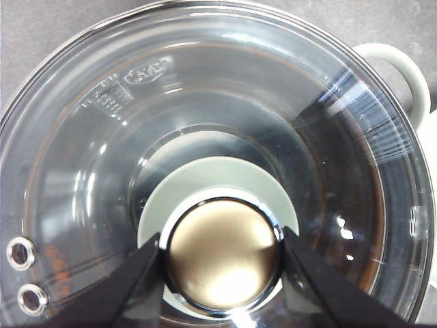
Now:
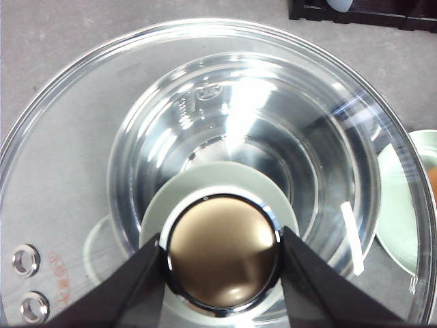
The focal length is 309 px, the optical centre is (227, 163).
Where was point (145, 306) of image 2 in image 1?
on the gripper
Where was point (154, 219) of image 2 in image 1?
moved
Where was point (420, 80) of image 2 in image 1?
out of view
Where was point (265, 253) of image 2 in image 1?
moved
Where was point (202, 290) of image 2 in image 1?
moved
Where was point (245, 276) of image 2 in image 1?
moved
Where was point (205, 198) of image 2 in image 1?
moved
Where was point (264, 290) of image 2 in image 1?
moved
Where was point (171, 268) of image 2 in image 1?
moved
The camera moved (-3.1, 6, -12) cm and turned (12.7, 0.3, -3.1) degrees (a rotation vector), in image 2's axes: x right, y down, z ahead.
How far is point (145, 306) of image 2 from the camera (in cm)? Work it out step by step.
In image 1: it moves with the camera, so can't triangulate
Depth by eye ≈ 8.7 cm
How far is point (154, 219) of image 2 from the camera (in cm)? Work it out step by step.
In image 1: it moved, so can't triangulate
Depth by eye ≈ 12.8 cm
